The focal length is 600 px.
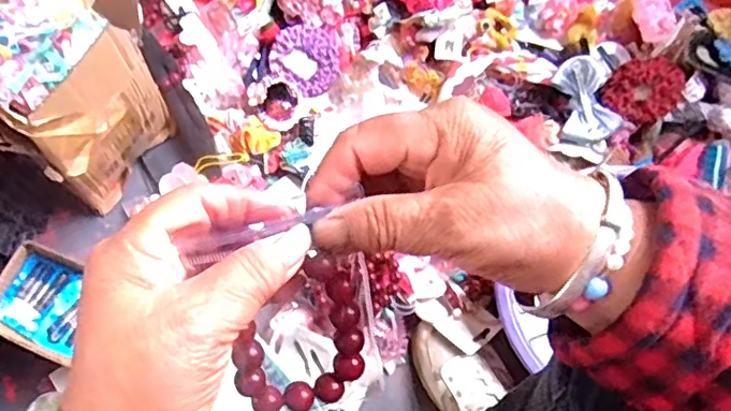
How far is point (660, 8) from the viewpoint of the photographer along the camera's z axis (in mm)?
896

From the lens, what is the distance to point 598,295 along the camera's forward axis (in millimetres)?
234

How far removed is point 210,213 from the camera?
0.754ft

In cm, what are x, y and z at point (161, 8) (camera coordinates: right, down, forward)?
(-29.5, -28.5, 86.9)

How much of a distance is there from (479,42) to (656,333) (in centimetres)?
70.9

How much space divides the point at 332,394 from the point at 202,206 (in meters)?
0.113

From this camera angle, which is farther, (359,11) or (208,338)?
(359,11)

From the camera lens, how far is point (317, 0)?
84.2cm

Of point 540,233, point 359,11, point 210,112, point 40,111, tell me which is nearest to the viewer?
point 540,233

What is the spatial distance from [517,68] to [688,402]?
681 mm

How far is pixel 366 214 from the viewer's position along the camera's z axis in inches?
9.21

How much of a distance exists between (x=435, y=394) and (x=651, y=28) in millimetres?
588

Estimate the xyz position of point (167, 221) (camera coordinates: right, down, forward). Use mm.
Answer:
(-73, 6, 219)

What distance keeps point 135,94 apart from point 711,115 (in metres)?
0.736

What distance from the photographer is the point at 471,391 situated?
26.70 inches

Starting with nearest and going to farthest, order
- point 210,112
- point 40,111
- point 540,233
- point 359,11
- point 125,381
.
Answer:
point 125,381, point 540,233, point 40,111, point 210,112, point 359,11

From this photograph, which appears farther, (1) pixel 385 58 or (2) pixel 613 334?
(1) pixel 385 58

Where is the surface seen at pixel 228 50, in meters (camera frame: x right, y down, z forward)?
(-0.188, -0.210, 0.824)

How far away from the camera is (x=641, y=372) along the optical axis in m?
0.242

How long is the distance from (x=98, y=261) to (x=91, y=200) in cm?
57.3

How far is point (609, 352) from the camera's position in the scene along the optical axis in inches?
9.48

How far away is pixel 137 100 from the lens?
0.674m

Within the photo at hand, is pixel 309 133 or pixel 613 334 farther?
pixel 309 133
